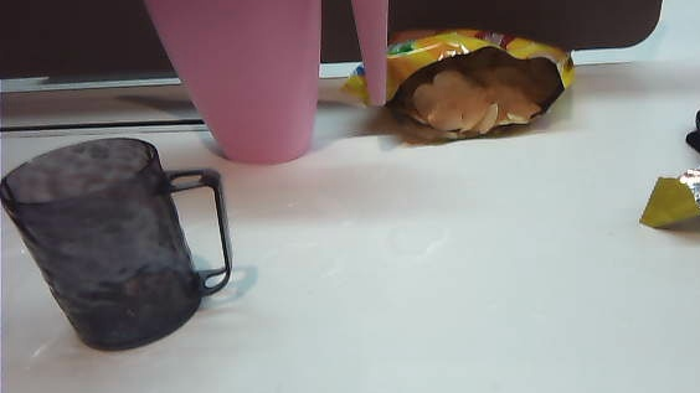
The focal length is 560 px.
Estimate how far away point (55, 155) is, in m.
0.311
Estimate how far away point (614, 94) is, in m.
0.595
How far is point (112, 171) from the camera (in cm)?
31.6
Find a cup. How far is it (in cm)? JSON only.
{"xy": [89, 203], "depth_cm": 26.9}
